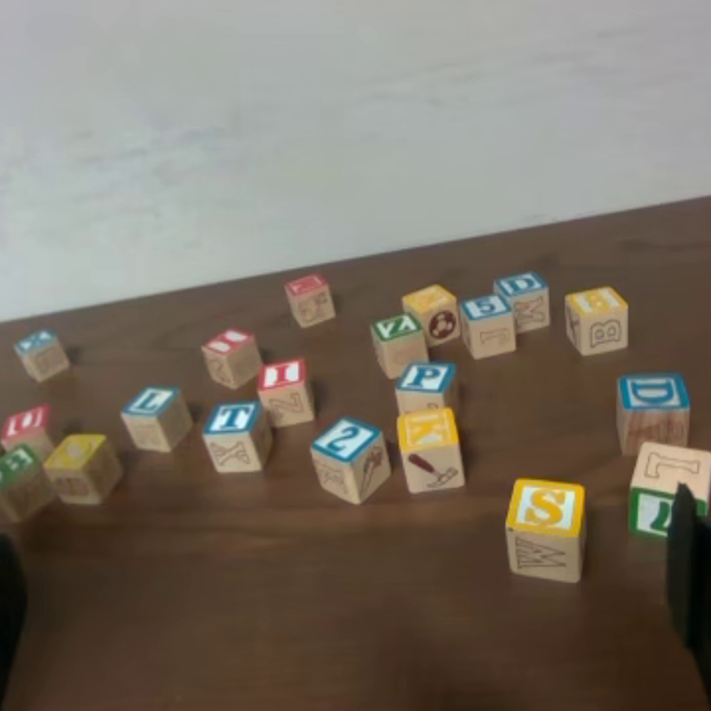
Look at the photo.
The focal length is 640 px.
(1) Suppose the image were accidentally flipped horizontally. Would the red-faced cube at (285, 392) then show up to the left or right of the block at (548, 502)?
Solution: right
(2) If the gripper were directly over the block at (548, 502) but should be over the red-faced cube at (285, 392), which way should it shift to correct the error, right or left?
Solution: left
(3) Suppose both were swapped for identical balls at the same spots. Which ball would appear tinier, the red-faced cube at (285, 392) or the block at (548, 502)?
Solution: the red-faced cube
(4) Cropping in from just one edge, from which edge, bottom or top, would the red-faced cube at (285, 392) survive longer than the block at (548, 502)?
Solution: bottom
